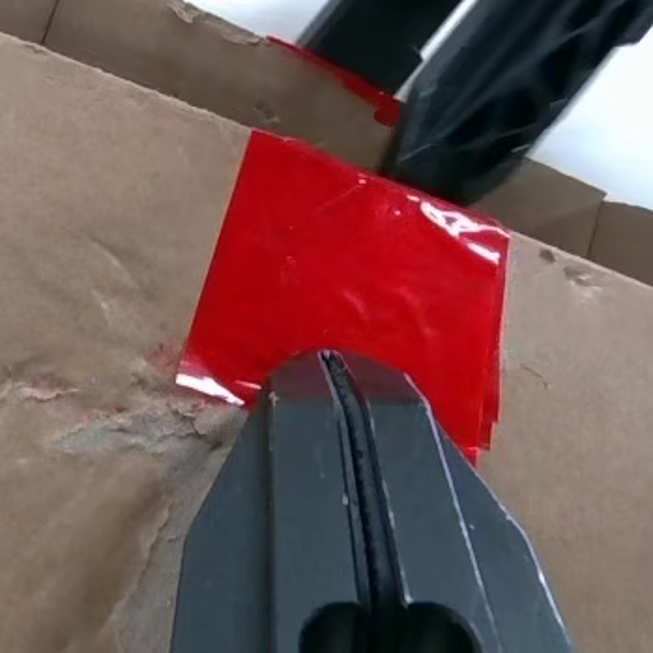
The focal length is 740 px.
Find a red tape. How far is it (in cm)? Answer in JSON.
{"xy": [341, 259], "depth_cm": 11.9}
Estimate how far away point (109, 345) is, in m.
0.105
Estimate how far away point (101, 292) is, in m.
0.107
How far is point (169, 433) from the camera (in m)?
0.102
